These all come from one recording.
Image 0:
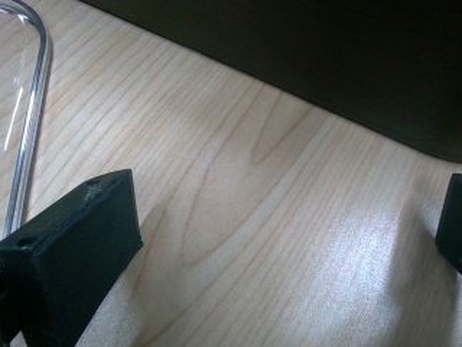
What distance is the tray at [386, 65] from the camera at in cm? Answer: 8.3 cm.
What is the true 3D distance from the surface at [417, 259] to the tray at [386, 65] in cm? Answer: 5.7 cm.
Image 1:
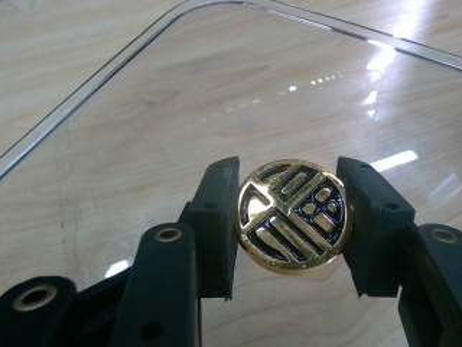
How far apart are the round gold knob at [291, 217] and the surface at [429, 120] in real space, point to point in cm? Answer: 16.8 cm.
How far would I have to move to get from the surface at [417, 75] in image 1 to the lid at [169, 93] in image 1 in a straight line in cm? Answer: 18.8 cm.
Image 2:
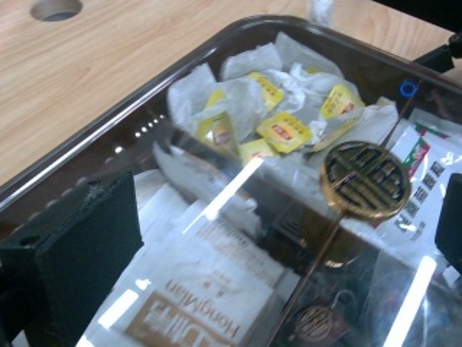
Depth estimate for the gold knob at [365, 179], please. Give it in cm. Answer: 10.8 cm.
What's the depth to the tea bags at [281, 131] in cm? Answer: 19.7 cm.
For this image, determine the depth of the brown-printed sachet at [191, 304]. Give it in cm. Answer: 13.9 cm.
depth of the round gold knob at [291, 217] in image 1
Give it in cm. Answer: 9.1 cm.
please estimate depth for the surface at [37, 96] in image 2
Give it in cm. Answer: 26.6 cm.
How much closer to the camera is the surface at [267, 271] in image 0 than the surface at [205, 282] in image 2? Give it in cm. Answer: 5.3 cm.
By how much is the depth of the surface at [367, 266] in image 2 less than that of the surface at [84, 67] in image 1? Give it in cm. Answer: 13.1 cm.
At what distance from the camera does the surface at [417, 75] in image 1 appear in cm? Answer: 22.5 cm.
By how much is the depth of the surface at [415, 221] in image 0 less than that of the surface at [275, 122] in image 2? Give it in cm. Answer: 10.7 cm.
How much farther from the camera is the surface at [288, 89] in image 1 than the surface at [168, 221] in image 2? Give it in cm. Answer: 6.4 cm.
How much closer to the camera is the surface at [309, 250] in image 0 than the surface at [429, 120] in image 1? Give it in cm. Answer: 10.9 cm.
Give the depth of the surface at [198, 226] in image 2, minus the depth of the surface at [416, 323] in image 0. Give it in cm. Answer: 7.3 cm.
